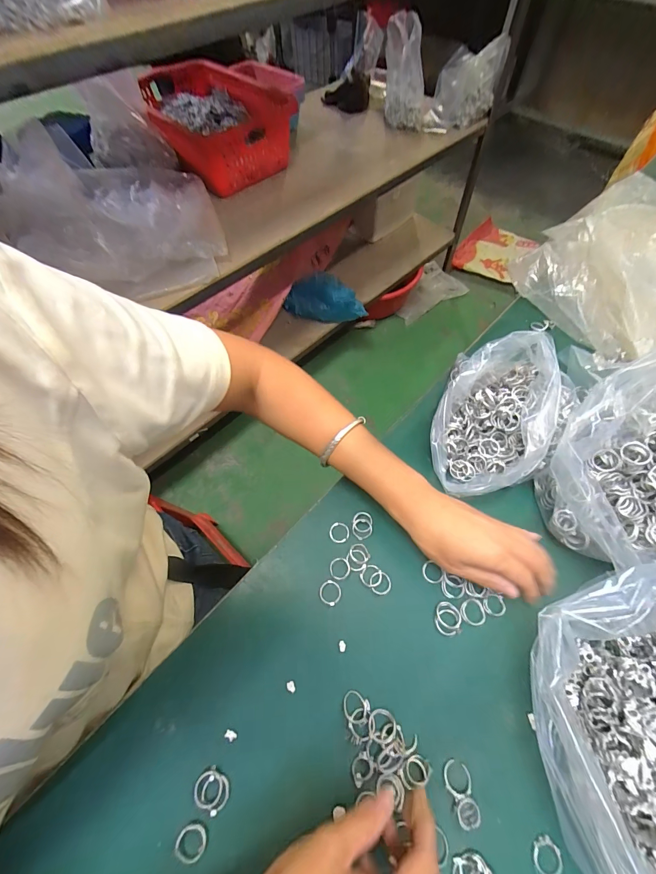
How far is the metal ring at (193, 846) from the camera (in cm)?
24.9
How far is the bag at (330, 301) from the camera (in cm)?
114.8
